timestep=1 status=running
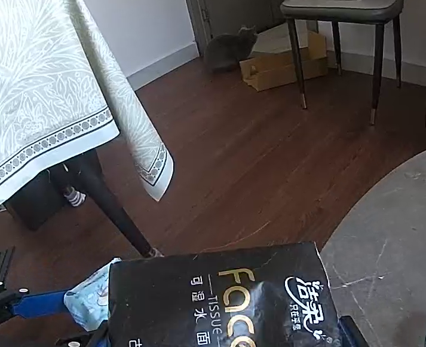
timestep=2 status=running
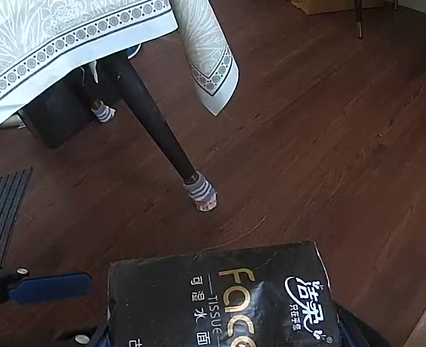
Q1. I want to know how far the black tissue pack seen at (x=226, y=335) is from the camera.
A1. 9.5 centimetres.

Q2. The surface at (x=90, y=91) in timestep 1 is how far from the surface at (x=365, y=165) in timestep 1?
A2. 86.2 centimetres.

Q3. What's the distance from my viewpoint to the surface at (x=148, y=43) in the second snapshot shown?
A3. 151.7 centimetres.

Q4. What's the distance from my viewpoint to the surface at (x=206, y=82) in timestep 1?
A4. 190.4 centimetres.

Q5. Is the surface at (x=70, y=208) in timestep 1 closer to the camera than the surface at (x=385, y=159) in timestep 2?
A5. Nope.

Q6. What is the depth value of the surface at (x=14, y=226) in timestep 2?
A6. 90.7 centimetres.

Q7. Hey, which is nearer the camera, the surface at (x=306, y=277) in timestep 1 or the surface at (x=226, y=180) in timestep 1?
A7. The surface at (x=306, y=277) in timestep 1.

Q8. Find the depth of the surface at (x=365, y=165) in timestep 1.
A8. 107.4 centimetres.

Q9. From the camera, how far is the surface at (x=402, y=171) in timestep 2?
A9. 76.2 centimetres.

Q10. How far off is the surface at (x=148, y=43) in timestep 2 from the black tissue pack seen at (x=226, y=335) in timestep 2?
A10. 157.4 centimetres.

